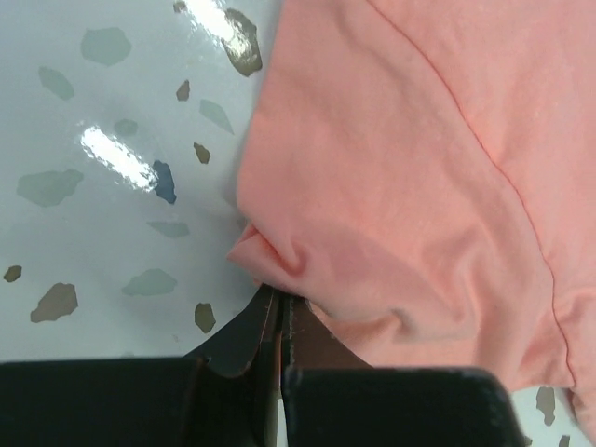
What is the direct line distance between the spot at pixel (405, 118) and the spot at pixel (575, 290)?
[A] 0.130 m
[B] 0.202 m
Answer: [A]
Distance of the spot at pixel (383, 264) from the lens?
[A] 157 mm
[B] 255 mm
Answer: [A]
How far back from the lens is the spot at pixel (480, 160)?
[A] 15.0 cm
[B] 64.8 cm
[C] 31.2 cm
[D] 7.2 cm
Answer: [A]
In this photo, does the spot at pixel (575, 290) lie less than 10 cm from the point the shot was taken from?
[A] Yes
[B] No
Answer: [B]
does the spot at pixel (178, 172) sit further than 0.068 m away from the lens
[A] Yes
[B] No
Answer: [A]
